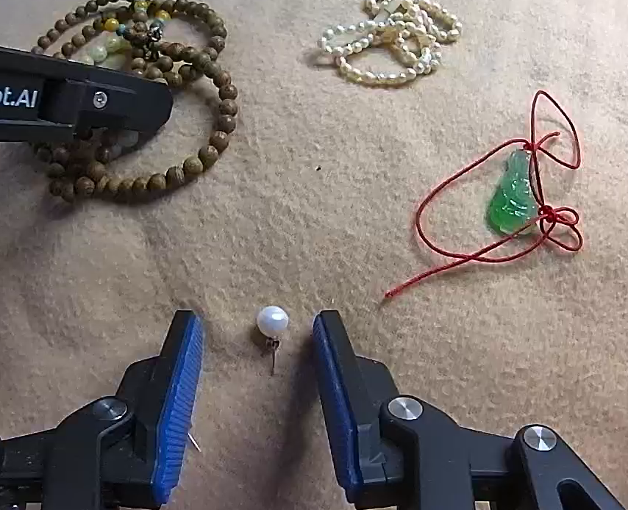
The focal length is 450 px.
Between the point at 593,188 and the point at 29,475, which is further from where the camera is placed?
the point at 593,188

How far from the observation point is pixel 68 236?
0.473 feet

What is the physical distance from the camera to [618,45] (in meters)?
0.158

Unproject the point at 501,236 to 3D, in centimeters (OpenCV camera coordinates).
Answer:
(5.9, -0.4, 13.4)

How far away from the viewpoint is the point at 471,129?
0.483ft

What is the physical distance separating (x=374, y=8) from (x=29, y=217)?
0.164 m

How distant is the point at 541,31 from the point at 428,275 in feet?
0.409

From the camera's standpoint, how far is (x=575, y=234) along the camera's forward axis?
0.132 meters

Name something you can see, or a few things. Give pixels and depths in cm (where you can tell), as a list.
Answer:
- pearl stud earring [272,322]: 12.5 cm
- pearl necklace [387,49]
- red cord [512,200]

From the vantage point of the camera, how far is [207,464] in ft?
0.388

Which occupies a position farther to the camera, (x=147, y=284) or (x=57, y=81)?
(x=147, y=284)

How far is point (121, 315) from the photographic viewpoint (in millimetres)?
134

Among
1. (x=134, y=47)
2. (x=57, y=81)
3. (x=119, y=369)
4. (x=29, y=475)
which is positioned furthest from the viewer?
(x=134, y=47)

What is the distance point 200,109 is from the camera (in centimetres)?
15.7

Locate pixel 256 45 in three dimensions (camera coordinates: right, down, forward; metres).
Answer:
(-0.022, -0.083, 0.166)

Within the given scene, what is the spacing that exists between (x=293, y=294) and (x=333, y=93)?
0.241 feet

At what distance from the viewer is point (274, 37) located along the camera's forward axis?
167mm

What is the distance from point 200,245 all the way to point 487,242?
90 millimetres
